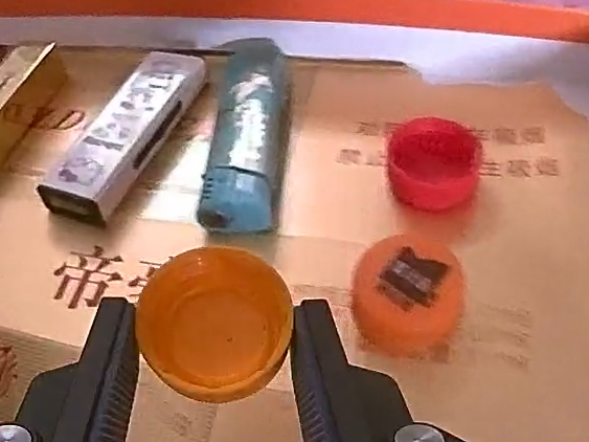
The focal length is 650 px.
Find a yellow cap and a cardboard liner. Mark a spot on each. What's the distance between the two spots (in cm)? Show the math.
Yellow cap: at (216, 325), depth ≈ 12.2 cm
Cardboard liner: at (484, 390), depth ≈ 14.8 cm
Offset in the image plane ≈ 7.4 cm
Depth offset = 14.8 − 12.2 = 2.6 cm
Total distance = √(offset in the image plane² + depth offset²) = √(7.4² + 2.6²) = 7.8 cm
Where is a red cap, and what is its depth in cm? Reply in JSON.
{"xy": [432, 162], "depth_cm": 19.4}
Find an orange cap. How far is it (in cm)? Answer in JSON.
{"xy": [407, 285], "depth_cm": 15.7}
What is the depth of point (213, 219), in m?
0.192
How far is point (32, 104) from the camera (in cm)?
25.0
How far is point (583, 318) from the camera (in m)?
0.153
